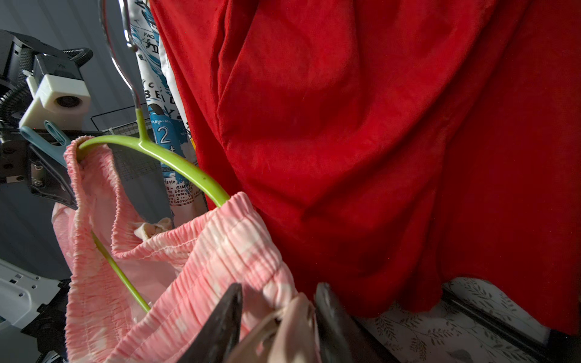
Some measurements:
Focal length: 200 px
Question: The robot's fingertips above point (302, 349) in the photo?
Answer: Yes.

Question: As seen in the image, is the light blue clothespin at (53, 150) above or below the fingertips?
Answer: The light blue clothespin at (53, 150) appears above the fingertips in the image.

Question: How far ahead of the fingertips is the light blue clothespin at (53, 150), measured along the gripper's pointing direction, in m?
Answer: The light blue clothespin at (53, 150) is 0.145 m ahead.

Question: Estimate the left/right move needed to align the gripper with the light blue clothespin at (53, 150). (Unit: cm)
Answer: From here, 25.0 cm to the left.

